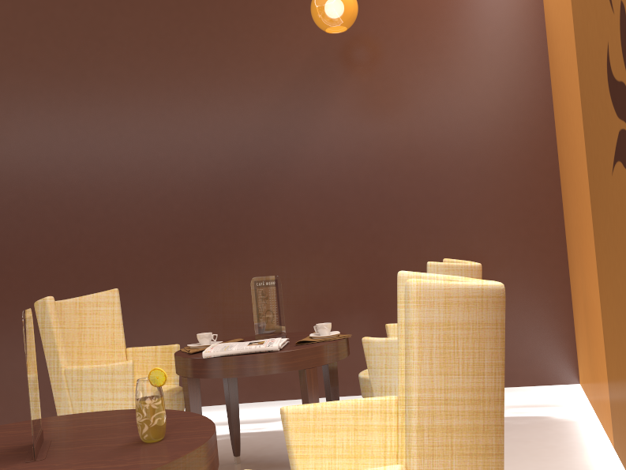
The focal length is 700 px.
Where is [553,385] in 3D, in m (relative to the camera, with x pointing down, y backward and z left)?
(1.03, -4.67, -1.64)

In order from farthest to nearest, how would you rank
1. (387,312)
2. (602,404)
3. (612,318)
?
(387,312), (602,404), (612,318)

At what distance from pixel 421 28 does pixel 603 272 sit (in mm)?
2550

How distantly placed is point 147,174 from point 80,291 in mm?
970

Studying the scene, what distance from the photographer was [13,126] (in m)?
5.18

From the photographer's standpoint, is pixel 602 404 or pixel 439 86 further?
pixel 439 86

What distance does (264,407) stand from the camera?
5111 millimetres

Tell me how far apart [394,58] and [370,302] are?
5.63 feet

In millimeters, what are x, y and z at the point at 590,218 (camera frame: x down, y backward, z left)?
(-76, -3159, -1276)

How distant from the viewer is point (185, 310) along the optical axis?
510 centimetres

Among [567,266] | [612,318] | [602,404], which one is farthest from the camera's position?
[567,266]

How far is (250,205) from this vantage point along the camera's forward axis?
5062mm

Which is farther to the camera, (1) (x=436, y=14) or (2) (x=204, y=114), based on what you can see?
(2) (x=204, y=114)

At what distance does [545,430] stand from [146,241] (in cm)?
301

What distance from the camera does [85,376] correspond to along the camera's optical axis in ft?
10.9

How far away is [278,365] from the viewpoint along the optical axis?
10.2ft

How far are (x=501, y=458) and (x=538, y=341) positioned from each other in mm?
3351

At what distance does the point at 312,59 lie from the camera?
16.4ft

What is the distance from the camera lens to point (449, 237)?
4.77 m

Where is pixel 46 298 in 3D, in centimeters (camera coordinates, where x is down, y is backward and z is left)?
(30, -337, 125)

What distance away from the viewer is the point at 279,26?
16.6 feet

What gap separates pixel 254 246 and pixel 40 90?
192 centimetres

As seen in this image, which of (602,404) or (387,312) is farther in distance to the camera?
(387,312)
